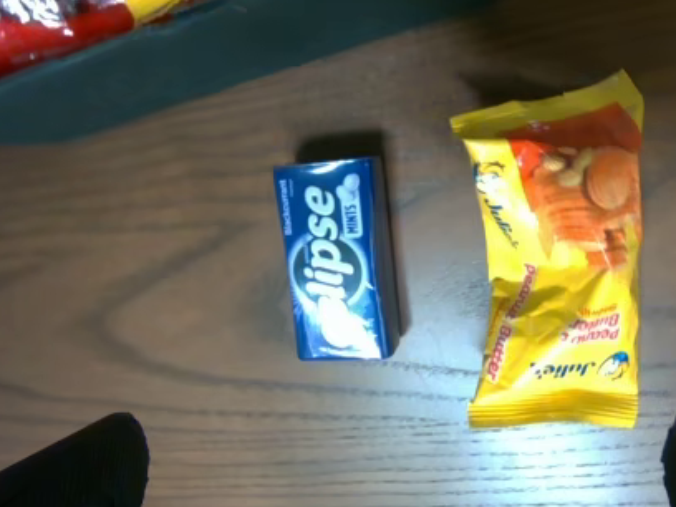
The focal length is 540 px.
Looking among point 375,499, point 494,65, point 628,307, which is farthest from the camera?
point 375,499

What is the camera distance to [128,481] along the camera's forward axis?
0.10m

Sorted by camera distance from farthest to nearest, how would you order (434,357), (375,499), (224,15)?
(375,499) → (434,357) → (224,15)

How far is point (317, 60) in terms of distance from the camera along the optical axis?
214 millimetres

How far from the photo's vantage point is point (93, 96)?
197 mm

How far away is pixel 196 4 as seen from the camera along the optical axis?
0.14 metres

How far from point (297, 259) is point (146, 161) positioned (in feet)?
0.31

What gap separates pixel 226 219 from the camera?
24.2 cm

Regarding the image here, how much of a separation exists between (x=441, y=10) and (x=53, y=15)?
137 millimetres

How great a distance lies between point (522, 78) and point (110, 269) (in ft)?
0.67

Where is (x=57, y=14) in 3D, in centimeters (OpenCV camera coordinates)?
(-9.9, -8.5, 20.3)

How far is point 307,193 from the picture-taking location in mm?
200

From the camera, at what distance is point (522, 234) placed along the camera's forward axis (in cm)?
17.7

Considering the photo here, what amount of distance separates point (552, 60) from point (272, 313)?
0.15 meters

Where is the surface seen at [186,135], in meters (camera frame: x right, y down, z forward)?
(-0.064, -0.051, 0.241)

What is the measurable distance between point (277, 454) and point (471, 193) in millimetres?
152

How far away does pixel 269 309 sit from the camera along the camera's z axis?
0.24 metres

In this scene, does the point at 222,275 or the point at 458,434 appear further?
the point at 222,275

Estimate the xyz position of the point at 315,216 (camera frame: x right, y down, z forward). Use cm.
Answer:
(-0.8, -1.4, 20.1)

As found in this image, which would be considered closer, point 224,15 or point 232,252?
point 224,15

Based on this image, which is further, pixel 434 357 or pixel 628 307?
pixel 434 357

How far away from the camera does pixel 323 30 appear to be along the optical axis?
0.583 feet

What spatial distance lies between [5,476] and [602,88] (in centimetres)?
18.8
